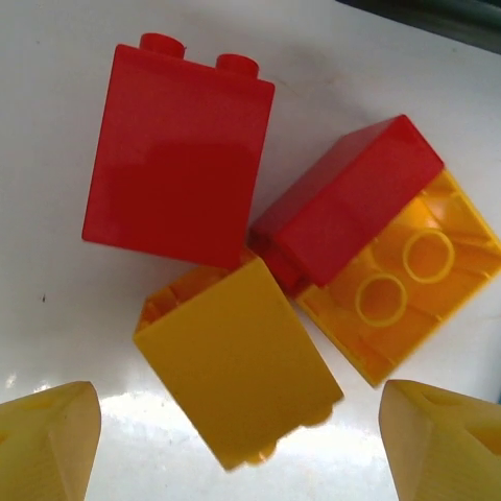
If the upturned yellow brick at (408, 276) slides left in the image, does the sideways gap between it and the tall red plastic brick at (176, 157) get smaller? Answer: yes
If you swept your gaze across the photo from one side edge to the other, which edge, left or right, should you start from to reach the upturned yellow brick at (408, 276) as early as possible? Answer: right
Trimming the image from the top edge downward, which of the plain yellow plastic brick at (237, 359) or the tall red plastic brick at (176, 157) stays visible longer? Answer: the plain yellow plastic brick
